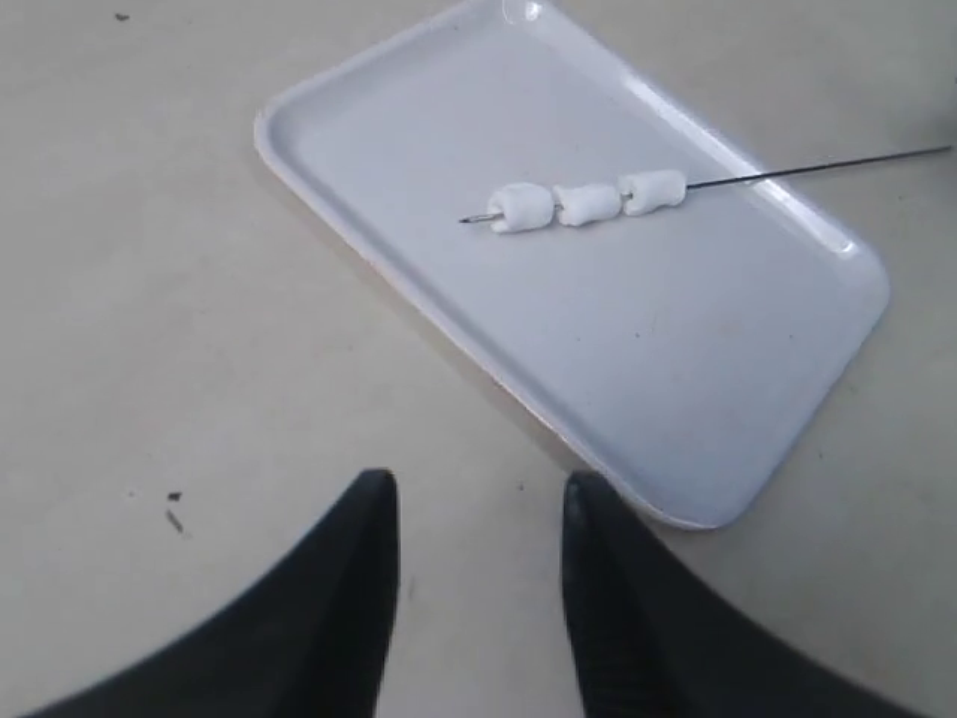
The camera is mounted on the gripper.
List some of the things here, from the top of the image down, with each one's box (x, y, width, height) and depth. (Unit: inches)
1. white tray: [256, 0, 632, 528], 12.4 in
2. white marshmallow: [618, 171, 68, 46], 13.7 in
3. white marshmallow: [487, 182, 68, 51], 12.8 in
4. white marshmallow: [553, 184, 69, 43], 13.2 in

